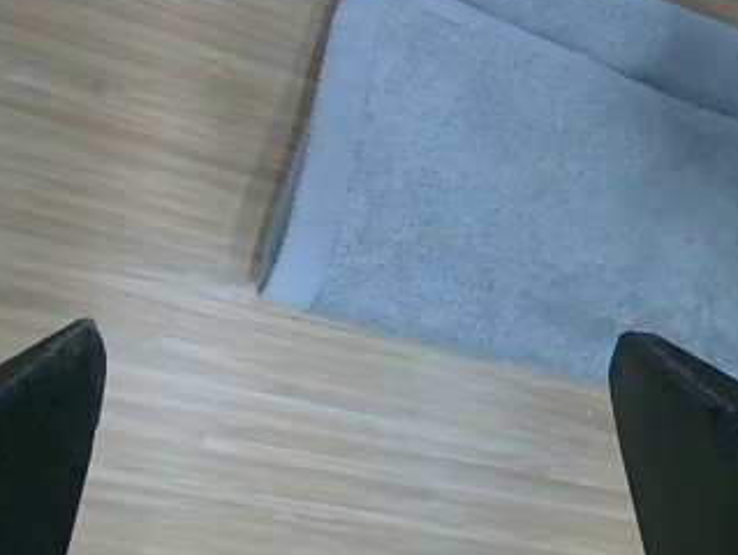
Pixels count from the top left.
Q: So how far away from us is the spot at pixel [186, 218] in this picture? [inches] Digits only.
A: 11.1
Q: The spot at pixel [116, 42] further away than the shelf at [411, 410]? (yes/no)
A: no shelf in view
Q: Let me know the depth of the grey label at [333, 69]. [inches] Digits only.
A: not visible
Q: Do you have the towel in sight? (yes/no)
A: yes
